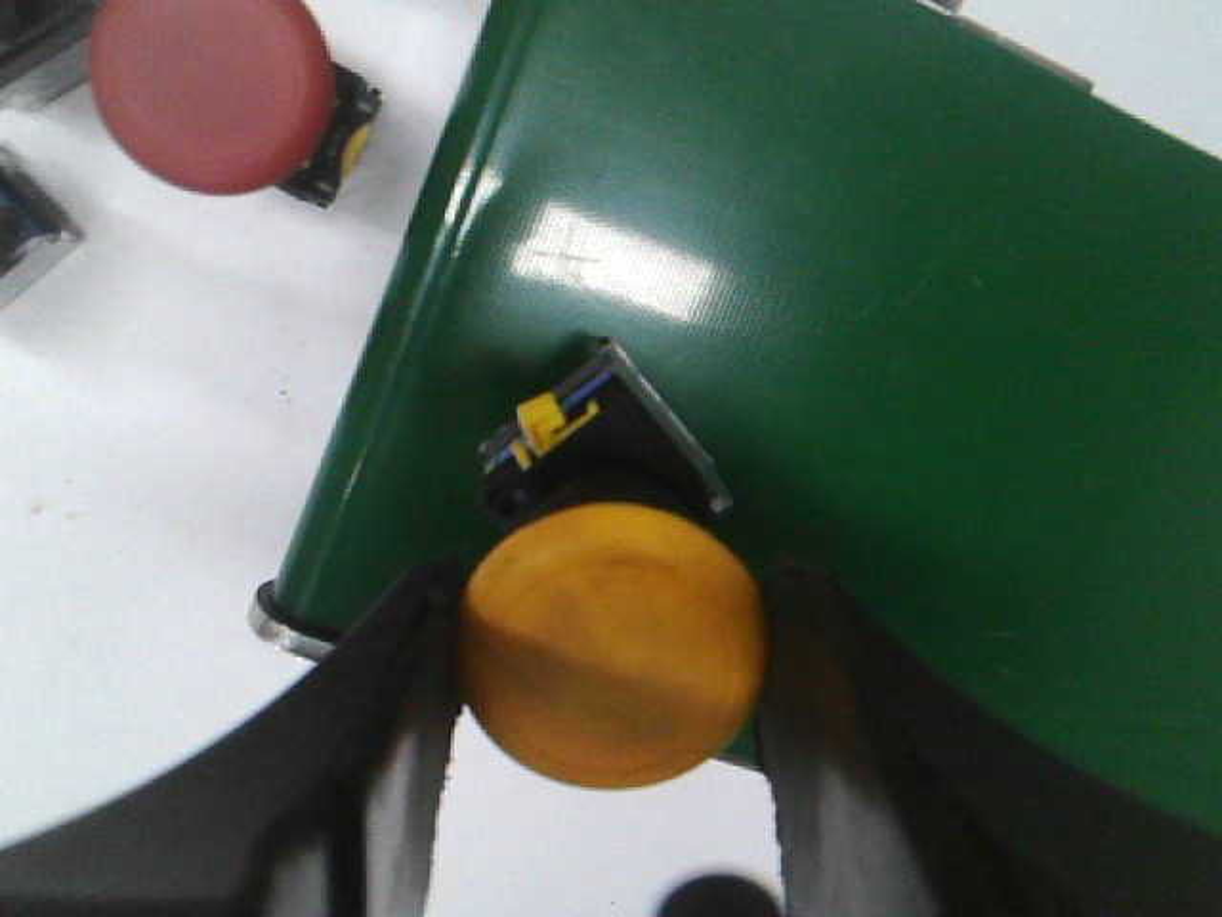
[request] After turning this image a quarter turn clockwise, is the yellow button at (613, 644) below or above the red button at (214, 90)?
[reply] below
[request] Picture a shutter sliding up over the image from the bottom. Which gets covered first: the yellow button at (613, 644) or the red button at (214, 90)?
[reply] the yellow button
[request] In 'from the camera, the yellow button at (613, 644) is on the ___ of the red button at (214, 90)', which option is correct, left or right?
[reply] right
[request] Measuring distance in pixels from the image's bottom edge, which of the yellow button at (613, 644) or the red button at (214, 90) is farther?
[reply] the red button
